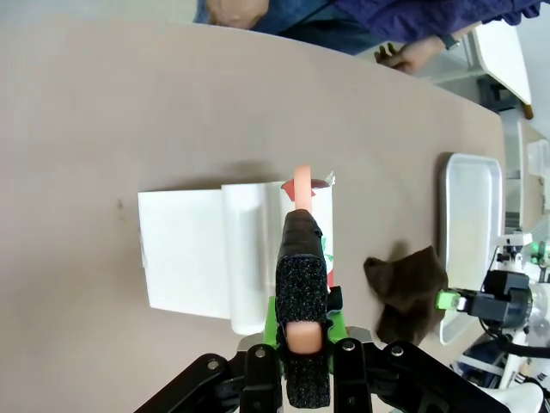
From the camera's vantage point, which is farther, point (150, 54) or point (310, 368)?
point (150, 54)

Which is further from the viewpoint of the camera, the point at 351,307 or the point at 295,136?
the point at 351,307

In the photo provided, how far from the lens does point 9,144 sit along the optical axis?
18.4 cm

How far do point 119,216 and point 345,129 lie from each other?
27.0 cm

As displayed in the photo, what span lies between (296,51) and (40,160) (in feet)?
0.928

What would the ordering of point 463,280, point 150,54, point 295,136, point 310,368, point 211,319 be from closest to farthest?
point 310,368 → point 150,54 → point 211,319 → point 295,136 → point 463,280

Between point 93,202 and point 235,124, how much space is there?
15.0 centimetres

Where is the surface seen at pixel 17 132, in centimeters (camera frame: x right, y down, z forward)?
(-21.1, -6.4, 18.7)

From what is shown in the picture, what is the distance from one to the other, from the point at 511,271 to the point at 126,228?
53.6cm

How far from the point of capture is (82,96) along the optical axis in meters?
0.215

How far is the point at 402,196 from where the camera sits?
434mm

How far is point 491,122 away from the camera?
0.641m

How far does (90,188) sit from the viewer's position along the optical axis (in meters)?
0.227

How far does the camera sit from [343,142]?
0.365 meters

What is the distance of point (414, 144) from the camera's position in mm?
444

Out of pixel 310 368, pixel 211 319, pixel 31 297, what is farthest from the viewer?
pixel 211 319

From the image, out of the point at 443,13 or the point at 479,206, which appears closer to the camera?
the point at 443,13

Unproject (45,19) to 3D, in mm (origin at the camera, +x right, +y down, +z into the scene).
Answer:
(-202, -169, 182)

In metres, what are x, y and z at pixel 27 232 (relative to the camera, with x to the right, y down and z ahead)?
(-0.203, 0.018, 0.200)

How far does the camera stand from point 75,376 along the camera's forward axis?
0.222 m

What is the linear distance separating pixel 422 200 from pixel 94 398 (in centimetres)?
51.6

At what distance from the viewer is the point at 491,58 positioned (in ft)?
2.267

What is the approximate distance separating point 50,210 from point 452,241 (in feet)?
2.026
